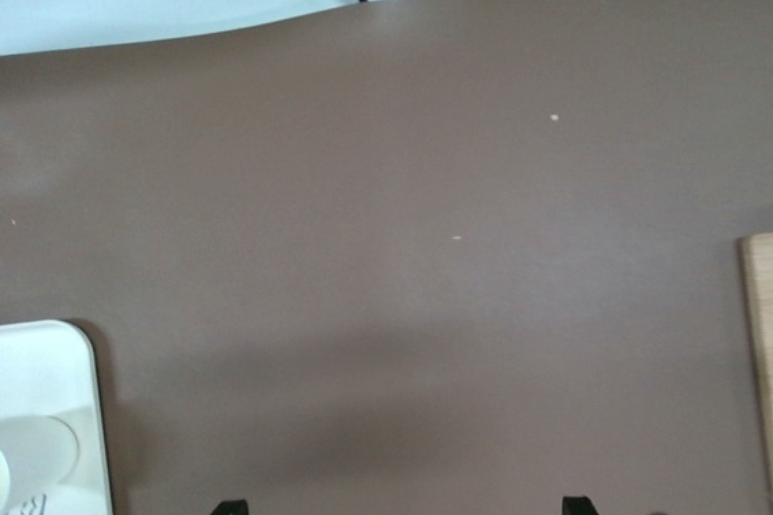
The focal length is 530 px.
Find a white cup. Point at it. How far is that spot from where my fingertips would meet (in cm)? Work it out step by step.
Where the fingertips would meet: at (405, 506), depth ≈ 16.4 cm
White cup: at (37, 444), depth ≈ 40.5 cm
Ahead = object depth - fingertip depth = 40.5 - 16.4 = 24.1 cm
Right of the fingertips ≈ -30.1 cm
Down from the fingertips ≈ 4.2 cm
Straight-line distance = √(ahead² + right² + down²) = √(24.1² + (-30.1)² + 4.2²) = 38.8 cm
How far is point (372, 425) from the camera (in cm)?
44.0
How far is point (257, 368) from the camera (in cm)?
44.4
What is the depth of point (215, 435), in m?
0.45
